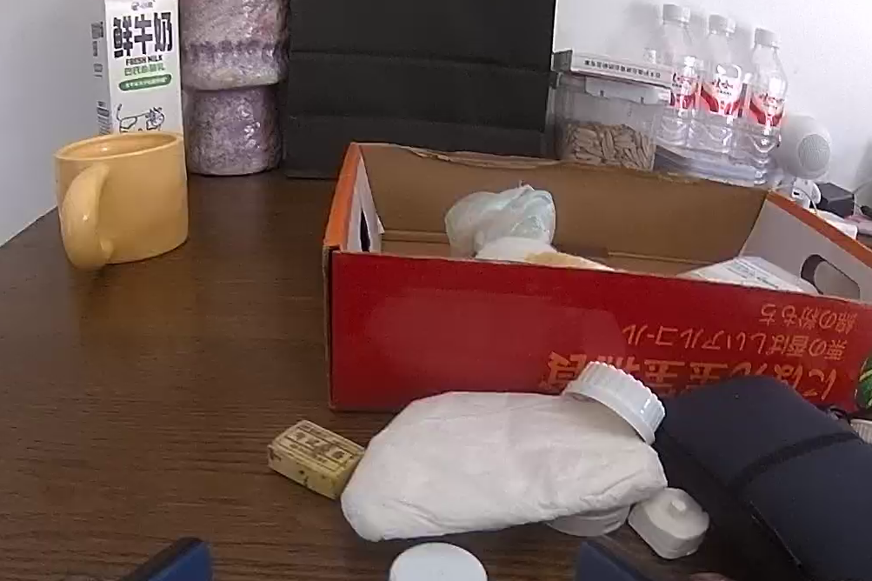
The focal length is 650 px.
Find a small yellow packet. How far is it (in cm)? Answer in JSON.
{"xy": [315, 457], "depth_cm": 23.0}
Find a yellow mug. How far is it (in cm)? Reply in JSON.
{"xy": [126, 205], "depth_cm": 39.4}
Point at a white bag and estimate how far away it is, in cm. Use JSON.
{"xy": [504, 466], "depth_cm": 21.8}
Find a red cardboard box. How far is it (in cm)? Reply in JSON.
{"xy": [574, 353], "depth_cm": 25.8}
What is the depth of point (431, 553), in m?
0.19
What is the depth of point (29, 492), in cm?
22.0
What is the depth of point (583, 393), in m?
0.24
